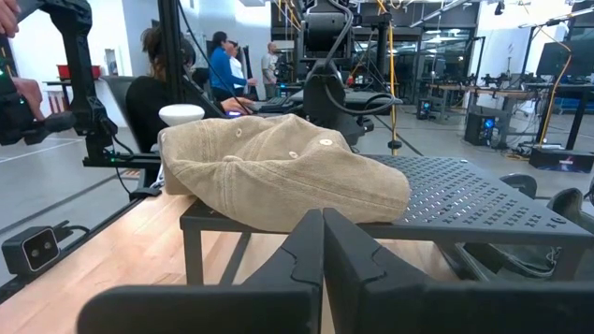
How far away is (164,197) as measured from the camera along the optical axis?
622mm

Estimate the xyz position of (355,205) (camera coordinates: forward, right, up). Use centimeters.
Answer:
(21.8, 4.2, -2.8)

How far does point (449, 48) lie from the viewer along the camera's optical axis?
15.597ft

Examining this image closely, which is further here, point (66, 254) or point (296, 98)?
point (296, 98)

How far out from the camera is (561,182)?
2.907 meters

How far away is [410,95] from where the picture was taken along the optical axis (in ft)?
16.891

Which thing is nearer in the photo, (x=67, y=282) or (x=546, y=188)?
(x=67, y=282)

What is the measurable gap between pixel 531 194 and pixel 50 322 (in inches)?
30.81

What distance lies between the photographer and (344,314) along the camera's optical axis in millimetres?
75

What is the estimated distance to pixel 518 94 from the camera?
141.53 inches

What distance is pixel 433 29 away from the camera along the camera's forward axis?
187.21 inches

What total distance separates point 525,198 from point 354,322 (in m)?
0.295

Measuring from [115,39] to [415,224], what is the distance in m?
4.845

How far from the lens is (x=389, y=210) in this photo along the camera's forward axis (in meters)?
0.225

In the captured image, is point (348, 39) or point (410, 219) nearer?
point (410, 219)

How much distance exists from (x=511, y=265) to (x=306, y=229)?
41.3 cm

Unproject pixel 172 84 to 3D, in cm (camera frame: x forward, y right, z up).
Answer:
(68.0, -27.9, 18.5)

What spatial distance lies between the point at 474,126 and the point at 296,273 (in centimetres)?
465.3

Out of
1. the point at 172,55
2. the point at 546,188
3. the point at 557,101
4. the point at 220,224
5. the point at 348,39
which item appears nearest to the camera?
the point at 220,224

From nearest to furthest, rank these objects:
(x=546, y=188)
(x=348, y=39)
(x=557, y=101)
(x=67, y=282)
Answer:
(x=67, y=282) < (x=348, y=39) < (x=546, y=188) < (x=557, y=101)

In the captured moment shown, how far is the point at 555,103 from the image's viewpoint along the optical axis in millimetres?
3653

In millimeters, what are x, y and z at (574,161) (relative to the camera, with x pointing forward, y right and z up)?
(3209, 2970, 59)

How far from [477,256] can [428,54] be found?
17.097 feet
